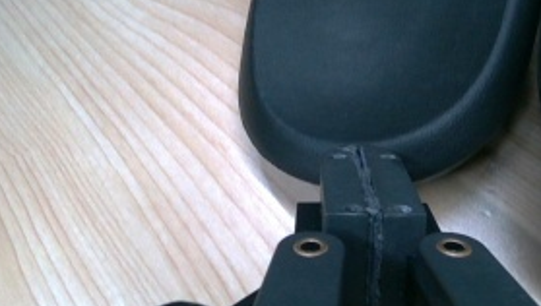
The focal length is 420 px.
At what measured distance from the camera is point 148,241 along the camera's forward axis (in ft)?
0.455

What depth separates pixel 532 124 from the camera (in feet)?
0.398

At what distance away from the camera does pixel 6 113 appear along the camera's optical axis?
192 mm

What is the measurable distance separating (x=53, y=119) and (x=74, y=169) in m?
0.031

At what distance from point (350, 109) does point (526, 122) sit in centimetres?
6.2

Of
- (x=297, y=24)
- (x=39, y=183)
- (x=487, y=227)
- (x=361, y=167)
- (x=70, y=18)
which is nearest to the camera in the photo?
(x=361, y=167)

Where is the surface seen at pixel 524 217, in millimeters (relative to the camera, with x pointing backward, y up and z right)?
(-108, -18, 70)

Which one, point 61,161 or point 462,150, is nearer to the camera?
point 462,150

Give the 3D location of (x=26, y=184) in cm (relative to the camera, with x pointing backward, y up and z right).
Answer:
(-16.6, -1.2, -8.9)

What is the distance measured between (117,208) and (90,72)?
0.073 m

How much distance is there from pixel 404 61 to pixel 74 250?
0.390ft

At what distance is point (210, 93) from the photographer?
0.166 metres

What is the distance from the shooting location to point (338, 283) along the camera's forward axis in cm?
6.2

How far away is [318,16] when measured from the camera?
13.0cm

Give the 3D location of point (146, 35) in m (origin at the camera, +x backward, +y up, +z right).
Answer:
(-0.196, 0.052, -0.054)

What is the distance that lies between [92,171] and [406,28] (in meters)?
0.120

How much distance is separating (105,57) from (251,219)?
0.111 meters

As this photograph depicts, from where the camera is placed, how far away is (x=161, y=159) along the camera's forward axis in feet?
0.508

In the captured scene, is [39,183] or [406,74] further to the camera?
[39,183]

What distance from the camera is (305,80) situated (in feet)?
0.379

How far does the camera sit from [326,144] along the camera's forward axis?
9.9 cm

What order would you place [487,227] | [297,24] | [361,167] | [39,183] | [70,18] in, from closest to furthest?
1. [361,167]
2. [487,227]
3. [297,24]
4. [39,183]
5. [70,18]
